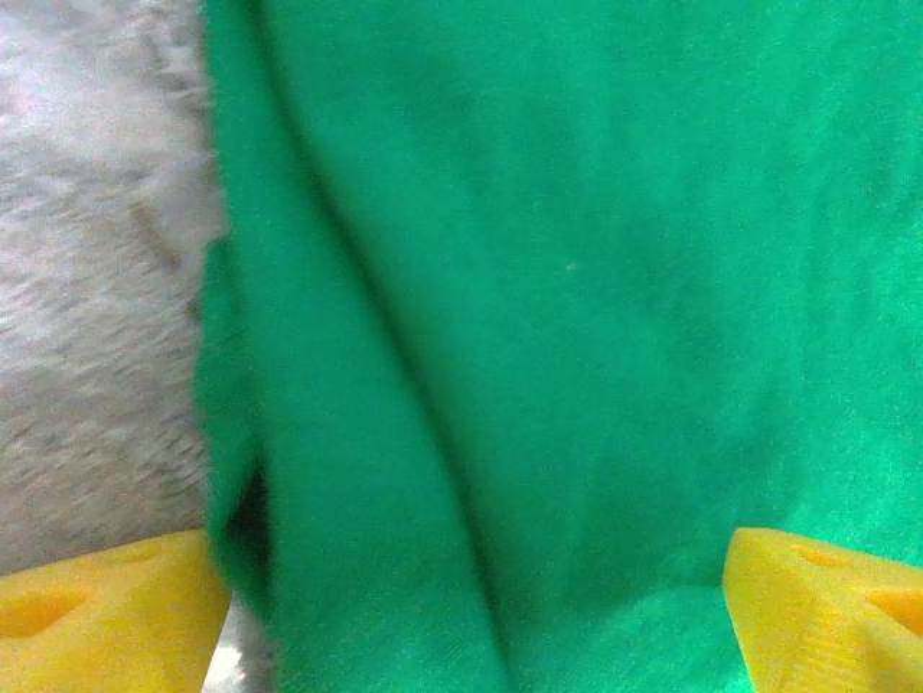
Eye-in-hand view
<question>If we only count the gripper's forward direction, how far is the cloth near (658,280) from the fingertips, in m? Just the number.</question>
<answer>0.032</answer>
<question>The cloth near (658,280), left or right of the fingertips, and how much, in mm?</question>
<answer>right: 34</answer>
